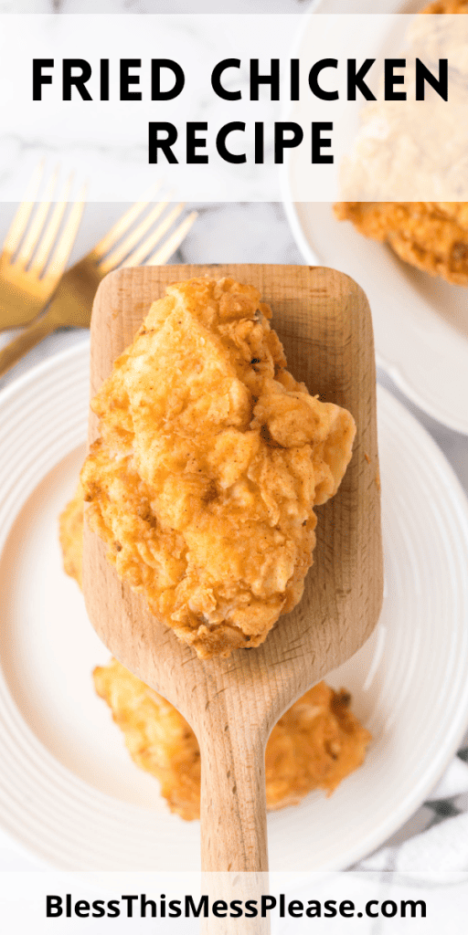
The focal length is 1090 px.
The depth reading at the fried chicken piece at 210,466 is 13.2 inches.
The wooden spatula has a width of 4.0 inches.
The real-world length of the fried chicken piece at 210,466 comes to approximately 4.6 inches.
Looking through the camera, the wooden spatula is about 14.8 inches away.
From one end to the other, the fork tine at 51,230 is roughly 1.9 inches.
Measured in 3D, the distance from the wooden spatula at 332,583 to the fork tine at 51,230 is 9.4 inches.
